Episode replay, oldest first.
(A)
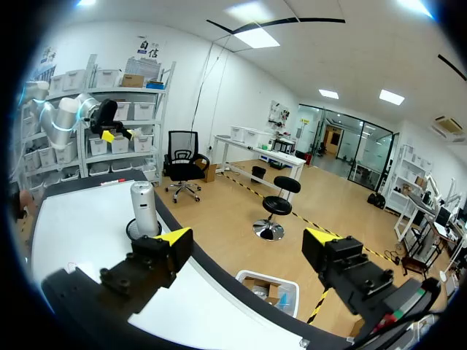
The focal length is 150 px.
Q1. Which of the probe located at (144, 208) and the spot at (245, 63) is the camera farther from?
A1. spot at (245, 63)

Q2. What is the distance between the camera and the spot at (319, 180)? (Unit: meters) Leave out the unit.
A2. 4.05

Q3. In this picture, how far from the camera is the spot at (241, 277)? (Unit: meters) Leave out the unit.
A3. 0.82

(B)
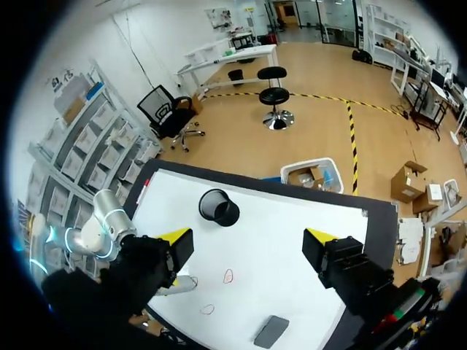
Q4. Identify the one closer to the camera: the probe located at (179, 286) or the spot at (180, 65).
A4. probe located at (179, 286)

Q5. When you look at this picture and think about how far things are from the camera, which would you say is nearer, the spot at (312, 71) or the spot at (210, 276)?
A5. spot at (210, 276)

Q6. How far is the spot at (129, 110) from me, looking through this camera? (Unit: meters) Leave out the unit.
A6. 1.41

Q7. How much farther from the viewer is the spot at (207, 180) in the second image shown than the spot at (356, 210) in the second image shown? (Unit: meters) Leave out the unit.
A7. 0.21

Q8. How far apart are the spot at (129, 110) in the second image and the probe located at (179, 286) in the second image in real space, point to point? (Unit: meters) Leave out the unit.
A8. 2.02

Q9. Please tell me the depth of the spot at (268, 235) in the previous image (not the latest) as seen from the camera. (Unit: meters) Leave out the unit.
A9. 1.63

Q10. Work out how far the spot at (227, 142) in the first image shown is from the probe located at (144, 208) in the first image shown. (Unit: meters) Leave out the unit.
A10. 2.41

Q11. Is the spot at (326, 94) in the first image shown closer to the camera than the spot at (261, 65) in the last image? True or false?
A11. false

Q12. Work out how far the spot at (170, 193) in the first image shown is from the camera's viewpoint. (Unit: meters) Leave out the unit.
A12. 1.99

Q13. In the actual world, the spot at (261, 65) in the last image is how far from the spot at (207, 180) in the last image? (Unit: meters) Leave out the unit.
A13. 3.46

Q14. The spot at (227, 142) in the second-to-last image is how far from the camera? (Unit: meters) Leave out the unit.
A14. 2.58

